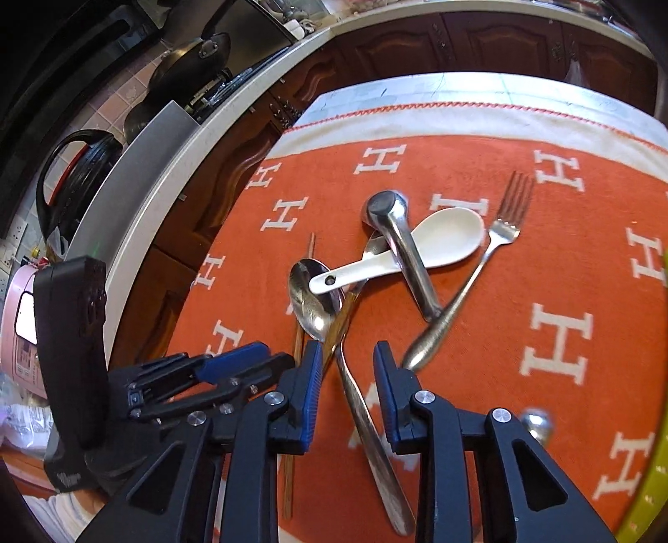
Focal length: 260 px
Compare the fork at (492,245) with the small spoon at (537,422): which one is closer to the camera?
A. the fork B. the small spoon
B.
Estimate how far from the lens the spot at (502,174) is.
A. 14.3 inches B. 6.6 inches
B.
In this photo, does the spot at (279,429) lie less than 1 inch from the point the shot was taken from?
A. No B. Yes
A.
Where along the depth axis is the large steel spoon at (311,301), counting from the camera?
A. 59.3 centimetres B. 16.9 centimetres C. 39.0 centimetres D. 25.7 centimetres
B.
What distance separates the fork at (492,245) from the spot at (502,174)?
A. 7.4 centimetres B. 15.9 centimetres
A.
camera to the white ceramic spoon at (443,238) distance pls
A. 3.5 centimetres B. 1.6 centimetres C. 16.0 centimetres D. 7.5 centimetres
C.
